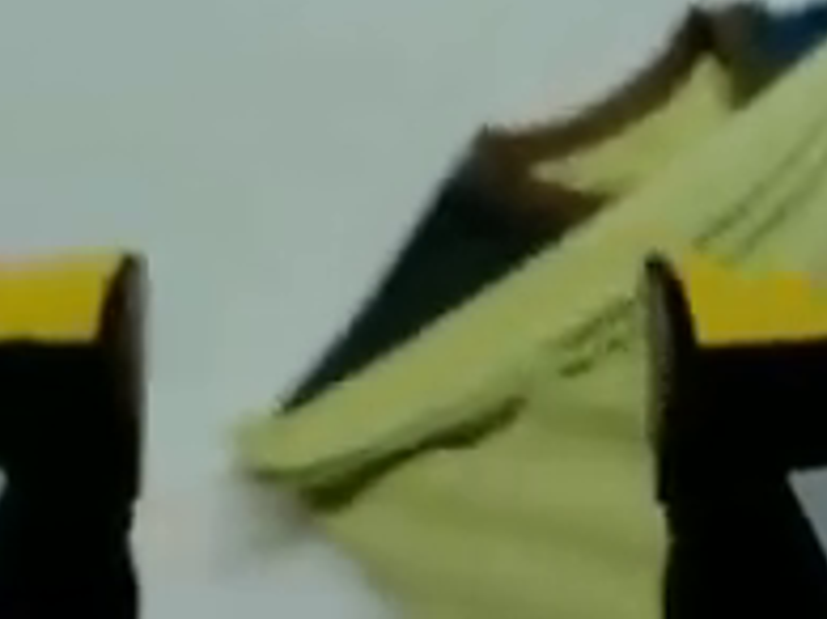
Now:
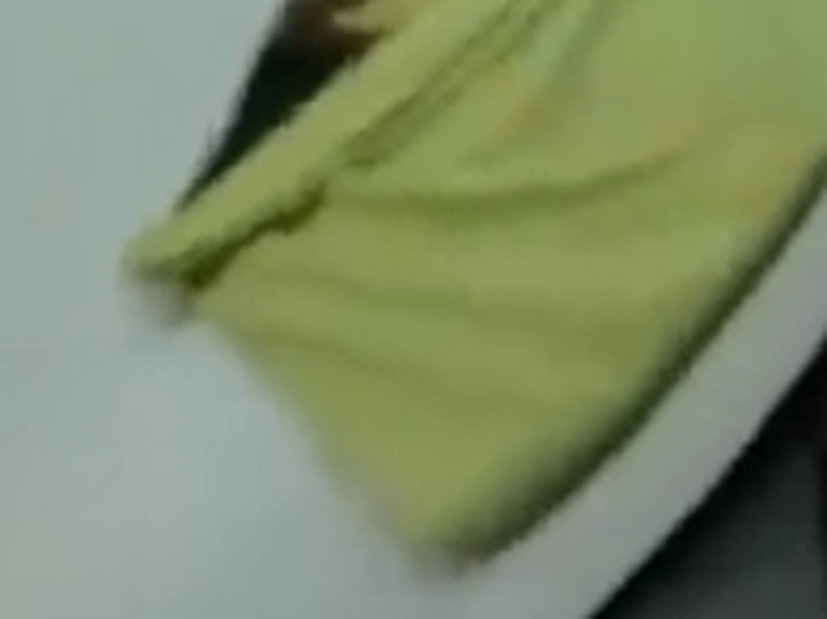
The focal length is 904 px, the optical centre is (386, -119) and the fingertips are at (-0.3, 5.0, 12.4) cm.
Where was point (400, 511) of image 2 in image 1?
out of view
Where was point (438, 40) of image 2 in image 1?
[678, 216]
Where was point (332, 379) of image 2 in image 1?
out of view
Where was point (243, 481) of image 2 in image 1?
out of view
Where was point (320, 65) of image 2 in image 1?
[522, 231]
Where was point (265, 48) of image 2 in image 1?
[445, 197]
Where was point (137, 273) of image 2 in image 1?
[246, 473]
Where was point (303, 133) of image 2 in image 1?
[495, 318]
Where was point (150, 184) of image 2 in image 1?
[267, 344]
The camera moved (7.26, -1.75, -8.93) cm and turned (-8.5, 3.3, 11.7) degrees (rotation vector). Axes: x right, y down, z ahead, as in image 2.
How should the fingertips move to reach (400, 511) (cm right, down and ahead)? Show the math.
Same point in image 1: out of view, so can't triangulate
Depth ~ 23.2 cm
Right of the camera ~ 0.4 cm
Down from the camera ~ 19.7 cm
Offset = (right, down, depth) - fingertips = (0.4, 19.7, 23.2) - (-0.3, 5.0, 12.4) = (0.7, 14.7, 10.8) cm
Would closing now pinch that exact spot? no
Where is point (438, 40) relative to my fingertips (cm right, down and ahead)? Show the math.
Same point in image 1: (678, 216)
Lens distortion: too large to triangulate
Depth ~ 37.6 cm
Right of the camera = (x - centre x) * depth / focal length = (438 - 386) * 37.6 / 904 = 2.2 cm
Down from the camera = (y - centre y) * depth / focal length = (40 - (-119)) * 37.6 / 904 = 6.6 cm
Offset = (right, down, depth) - fingertips = (2.2, 6.6, 37.6) - (-0.3, 5.0, 12.4) = (2.5, 1.6, 25.2) cm
Would closing now pinch that exact spot? no
